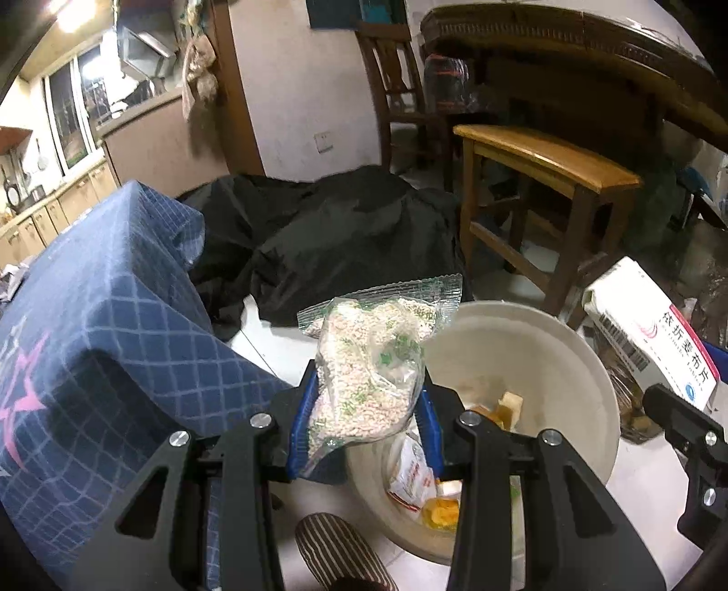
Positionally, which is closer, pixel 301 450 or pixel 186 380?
pixel 301 450

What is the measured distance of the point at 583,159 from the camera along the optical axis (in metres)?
0.330

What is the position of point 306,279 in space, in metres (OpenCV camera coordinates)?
(-0.142, -0.054, 0.657)

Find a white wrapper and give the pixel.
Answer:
[412,466]

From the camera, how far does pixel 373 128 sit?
125.3cm

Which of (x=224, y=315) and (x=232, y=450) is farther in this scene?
(x=224, y=315)

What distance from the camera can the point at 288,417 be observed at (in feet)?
0.262

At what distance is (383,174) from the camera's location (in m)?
1.061

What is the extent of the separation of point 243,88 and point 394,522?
1.196m

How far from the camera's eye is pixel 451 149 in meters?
1.019

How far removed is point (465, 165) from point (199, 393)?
2.017 feet

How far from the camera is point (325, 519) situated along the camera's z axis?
1.217ft

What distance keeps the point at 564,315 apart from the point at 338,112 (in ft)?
3.993

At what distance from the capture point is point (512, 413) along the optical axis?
30.9 centimetres

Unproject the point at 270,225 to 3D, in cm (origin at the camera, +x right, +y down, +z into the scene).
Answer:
(-31.2, -24.9, 84.9)

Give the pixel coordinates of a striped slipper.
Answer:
[336, 550]

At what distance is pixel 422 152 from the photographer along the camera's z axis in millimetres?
1461

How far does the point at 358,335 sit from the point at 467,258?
0.641 m

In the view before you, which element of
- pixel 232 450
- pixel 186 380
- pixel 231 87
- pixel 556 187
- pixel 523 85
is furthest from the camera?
pixel 231 87

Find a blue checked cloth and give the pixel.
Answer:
[91,327]

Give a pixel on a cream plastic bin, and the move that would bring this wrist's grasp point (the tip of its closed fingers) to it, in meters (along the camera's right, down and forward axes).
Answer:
[568, 345], offset (0.206, 0.010, 0.097)
